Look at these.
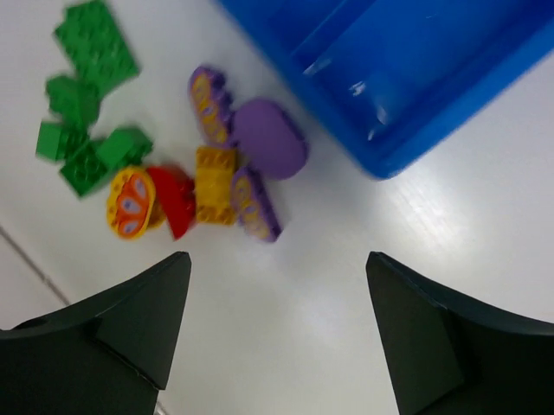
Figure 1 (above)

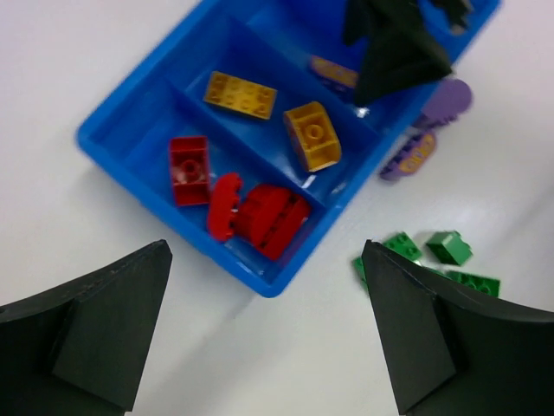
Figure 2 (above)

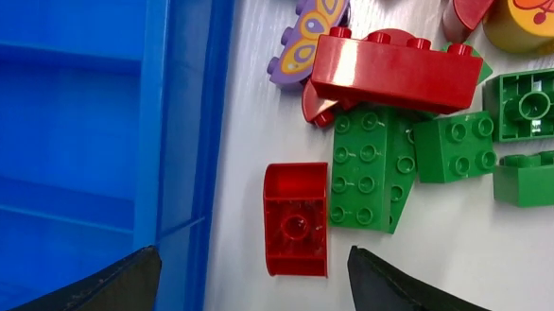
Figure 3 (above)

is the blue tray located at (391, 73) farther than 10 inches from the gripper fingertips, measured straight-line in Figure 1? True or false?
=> False
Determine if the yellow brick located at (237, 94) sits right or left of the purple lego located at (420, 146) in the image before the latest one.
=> Left
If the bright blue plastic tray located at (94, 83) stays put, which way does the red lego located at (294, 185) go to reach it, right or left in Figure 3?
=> Left
